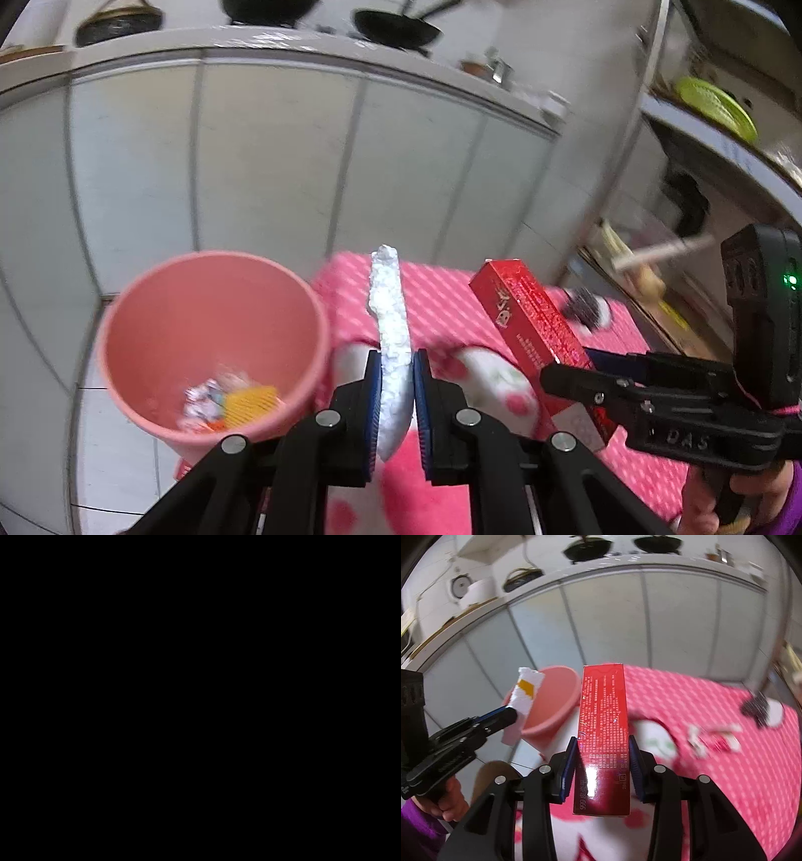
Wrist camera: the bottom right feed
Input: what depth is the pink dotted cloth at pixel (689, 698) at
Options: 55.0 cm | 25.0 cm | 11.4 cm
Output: 25.0 cm
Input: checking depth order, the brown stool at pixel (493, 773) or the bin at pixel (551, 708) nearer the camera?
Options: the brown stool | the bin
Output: the brown stool
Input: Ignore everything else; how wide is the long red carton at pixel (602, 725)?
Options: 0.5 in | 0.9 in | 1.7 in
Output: 1.7 in
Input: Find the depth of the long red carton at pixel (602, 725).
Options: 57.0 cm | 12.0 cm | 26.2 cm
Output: 12.0 cm
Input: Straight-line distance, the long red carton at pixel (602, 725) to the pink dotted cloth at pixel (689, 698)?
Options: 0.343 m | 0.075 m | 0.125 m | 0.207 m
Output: 0.207 m
